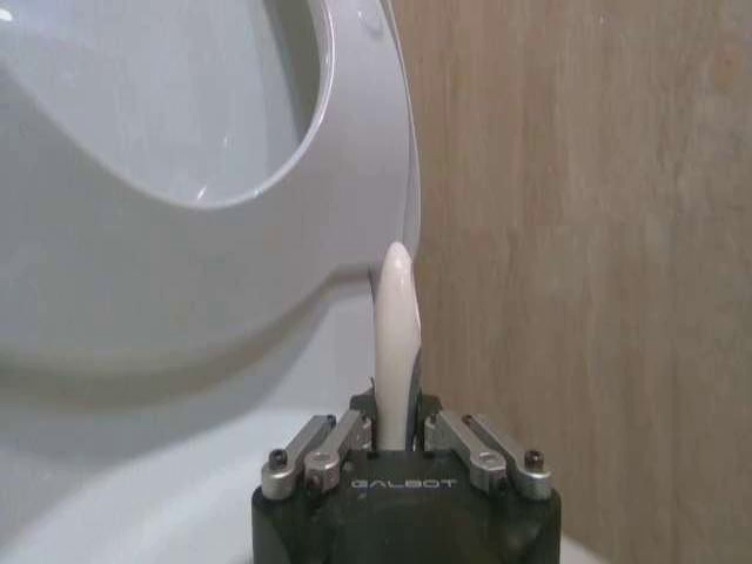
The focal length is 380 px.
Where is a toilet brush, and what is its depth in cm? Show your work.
Location: (396, 319)
Edges: (375, 346), (421, 345)
Apparent size = √((421 - 375)² + (346 - 345)²) = 46 px
True size ≈ 2.2 cm
Distance from the camera = focal length × true size / apparent size = 380 × 2.2 / 46 = 18.2 cm
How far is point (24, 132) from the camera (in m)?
0.133
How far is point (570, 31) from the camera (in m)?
0.502
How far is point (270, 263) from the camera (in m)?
0.220
